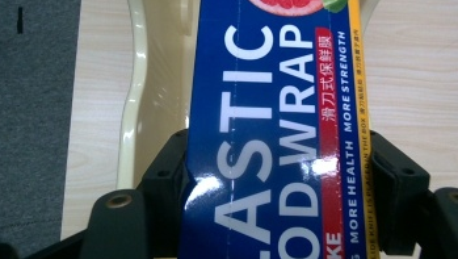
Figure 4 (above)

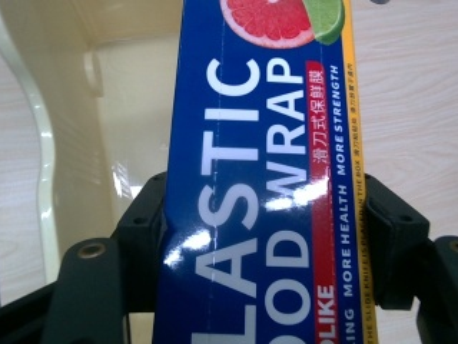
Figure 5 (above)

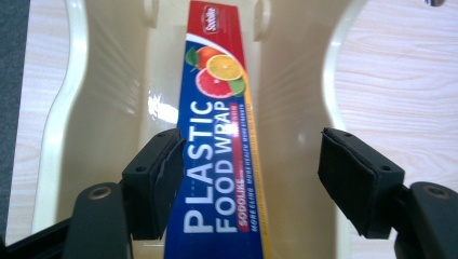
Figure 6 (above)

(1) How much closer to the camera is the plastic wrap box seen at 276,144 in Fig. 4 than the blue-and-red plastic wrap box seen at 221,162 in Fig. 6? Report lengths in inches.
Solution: 2.1 inches
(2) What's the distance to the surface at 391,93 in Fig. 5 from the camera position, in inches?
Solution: roughly 17.2 inches
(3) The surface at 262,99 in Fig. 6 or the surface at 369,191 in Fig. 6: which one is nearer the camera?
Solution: the surface at 369,191 in Fig. 6
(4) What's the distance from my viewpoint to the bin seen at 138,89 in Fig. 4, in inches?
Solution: roughly 7.9 inches
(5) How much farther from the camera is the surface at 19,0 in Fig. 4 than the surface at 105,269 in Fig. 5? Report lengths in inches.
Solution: 42.8 inches
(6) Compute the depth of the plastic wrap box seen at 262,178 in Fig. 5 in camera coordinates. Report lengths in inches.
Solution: roughly 3.3 inches
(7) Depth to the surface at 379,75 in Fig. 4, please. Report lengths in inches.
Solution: roughly 14.3 inches
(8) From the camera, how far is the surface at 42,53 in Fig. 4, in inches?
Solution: roughly 44.2 inches
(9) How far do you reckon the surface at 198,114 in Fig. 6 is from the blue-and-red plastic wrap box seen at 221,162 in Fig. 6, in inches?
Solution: roughly 1.5 inches
